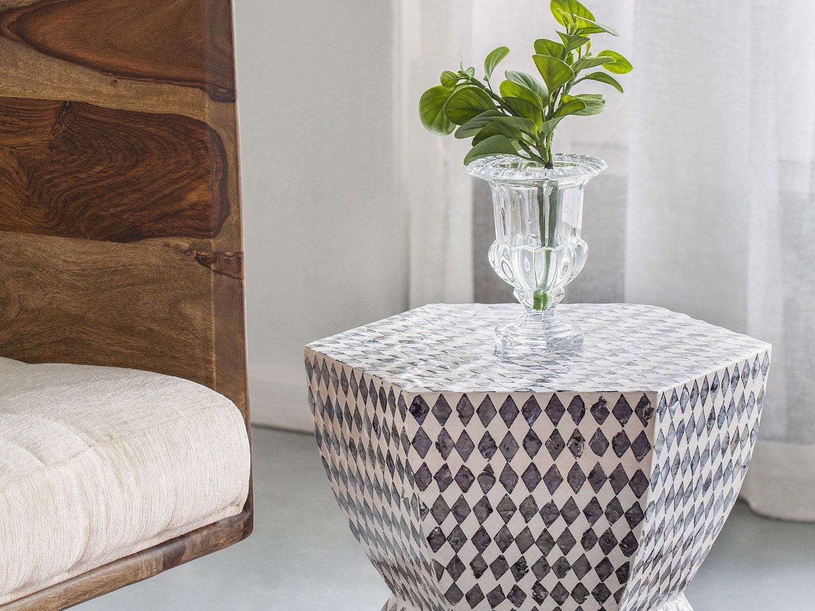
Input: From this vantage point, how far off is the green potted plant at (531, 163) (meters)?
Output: around 1.91 meters
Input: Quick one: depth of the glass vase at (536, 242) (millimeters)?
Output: around 1918 millimeters
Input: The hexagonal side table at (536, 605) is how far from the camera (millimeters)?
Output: around 1879 millimeters
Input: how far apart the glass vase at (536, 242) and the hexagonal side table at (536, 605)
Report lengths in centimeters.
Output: around 32 centimeters
